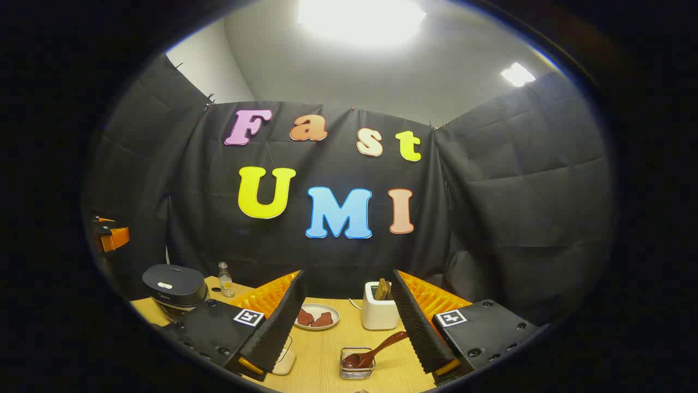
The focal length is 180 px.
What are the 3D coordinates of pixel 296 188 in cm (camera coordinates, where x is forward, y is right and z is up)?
(94.3, -30.0, 7.1)

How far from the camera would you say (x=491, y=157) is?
700 millimetres

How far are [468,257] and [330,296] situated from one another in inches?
32.31

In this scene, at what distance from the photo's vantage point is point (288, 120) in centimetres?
100.0

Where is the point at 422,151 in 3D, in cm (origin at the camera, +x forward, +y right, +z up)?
(111.7, 50.2, 38.4)

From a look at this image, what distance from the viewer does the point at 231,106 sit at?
0.848m

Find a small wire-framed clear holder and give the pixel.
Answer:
(357, 375)

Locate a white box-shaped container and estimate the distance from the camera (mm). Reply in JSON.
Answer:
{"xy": [378, 314], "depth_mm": 450}

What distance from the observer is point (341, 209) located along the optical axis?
965mm

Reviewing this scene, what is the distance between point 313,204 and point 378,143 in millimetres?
607

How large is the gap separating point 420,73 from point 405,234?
188.1cm

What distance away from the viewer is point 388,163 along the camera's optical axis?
3.500 feet

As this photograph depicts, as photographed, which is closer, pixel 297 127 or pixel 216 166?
pixel 216 166

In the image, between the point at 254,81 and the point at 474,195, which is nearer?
the point at 474,195

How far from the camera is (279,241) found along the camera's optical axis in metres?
0.866

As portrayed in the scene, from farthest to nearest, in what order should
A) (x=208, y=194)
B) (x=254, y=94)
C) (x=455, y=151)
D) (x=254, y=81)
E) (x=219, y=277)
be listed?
(x=254, y=94) > (x=254, y=81) > (x=455, y=151) > (x=208, y=194) > (x=219, y=277)

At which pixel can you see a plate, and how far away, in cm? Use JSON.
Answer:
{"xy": [316, 313], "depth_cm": 55.2}

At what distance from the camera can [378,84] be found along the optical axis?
5.453 ft

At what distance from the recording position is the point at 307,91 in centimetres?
200.2

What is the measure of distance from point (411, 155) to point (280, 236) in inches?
39.18
